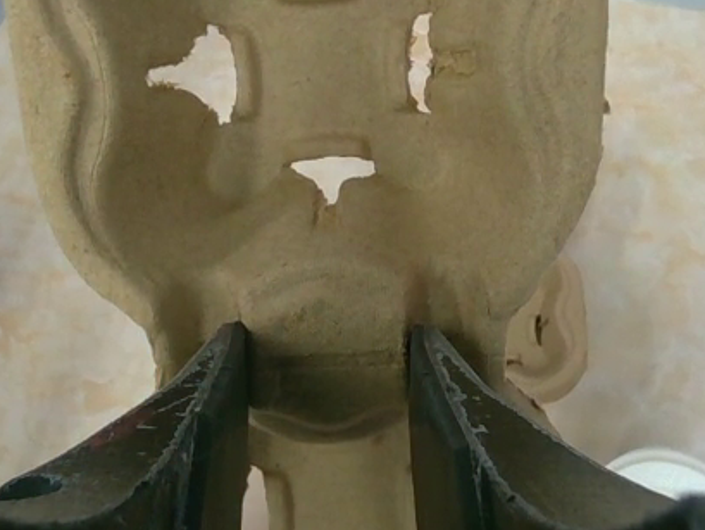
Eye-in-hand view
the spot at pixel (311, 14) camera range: 16.3 cm
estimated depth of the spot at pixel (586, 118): 13.3 cm
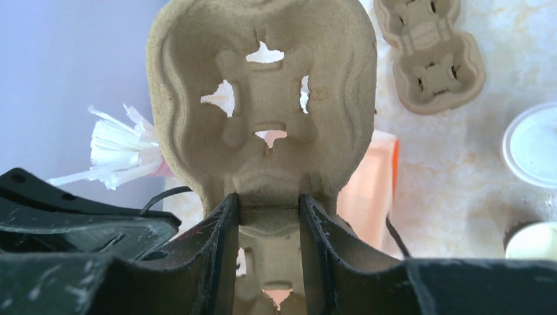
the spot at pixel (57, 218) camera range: 18.2 cm
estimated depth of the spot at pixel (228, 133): 16.2 cm
